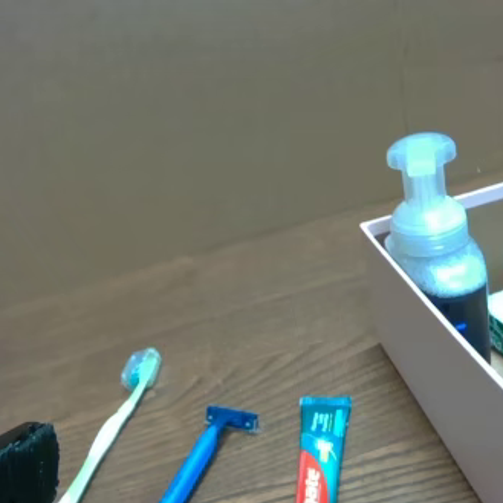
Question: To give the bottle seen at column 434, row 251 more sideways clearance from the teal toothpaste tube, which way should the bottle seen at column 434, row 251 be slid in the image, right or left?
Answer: right

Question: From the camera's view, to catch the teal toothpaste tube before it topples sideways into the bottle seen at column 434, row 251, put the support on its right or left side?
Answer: right

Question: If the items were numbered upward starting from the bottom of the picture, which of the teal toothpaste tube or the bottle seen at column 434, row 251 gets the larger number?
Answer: the bottle

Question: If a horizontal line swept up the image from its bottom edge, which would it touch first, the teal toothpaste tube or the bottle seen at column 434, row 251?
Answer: the teal toothpaste tube

